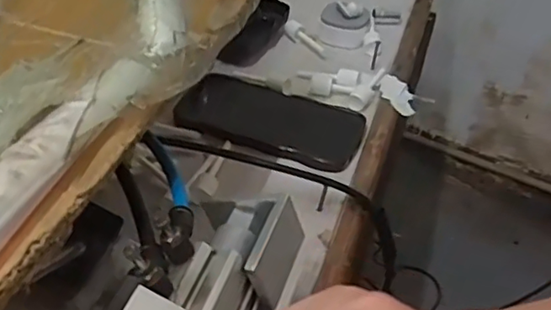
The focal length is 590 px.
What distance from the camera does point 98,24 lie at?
14.50 inches

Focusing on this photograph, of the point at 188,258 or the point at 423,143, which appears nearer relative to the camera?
the point at 188,258

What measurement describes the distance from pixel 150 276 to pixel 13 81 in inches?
5.45

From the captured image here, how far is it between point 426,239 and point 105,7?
5.133 feet

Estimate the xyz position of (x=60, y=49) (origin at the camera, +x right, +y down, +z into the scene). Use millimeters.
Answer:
(-127, -62, 347)

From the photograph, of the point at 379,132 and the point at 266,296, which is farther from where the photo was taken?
the point at 379,132

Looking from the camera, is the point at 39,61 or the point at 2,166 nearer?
the point at 2,166

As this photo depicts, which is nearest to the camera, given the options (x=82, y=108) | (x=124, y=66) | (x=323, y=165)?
(x=82, y=108)

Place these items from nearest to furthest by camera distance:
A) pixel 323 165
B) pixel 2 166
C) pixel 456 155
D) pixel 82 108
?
pixel 2 166 < pixel 82 108 < pixel 323 165 < pixel 456 155

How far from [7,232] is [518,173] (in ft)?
4.719

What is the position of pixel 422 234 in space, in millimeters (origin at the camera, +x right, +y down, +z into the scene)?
(445, 244, 1795)

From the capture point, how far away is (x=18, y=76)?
0.325 metres

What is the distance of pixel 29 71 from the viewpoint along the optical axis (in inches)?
12.98

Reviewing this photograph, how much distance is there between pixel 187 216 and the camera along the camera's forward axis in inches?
12.38

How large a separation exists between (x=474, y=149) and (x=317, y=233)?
1208mm

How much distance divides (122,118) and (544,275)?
140.5 cm

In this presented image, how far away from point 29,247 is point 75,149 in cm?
5.0

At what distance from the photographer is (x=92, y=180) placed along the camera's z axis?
10.63 inches

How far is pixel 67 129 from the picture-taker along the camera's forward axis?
0.882ft

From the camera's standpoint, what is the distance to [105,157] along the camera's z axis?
28.0cm

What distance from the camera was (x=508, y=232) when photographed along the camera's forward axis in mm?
1492

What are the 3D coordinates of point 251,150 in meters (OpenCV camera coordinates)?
(-0.021, -0.003, 0.522)

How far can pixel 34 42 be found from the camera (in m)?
0.353
